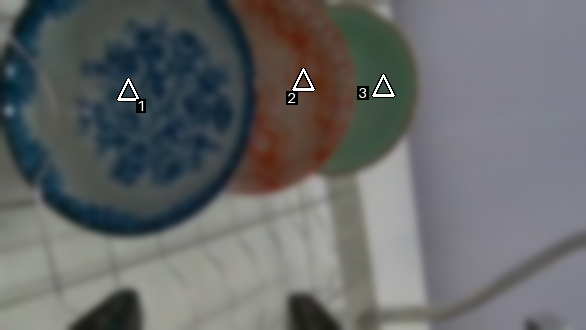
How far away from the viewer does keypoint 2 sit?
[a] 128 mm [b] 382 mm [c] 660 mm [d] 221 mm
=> b
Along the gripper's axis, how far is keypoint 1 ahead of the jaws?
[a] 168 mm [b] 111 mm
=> a
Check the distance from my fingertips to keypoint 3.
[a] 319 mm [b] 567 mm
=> a
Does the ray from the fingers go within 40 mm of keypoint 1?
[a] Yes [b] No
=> b
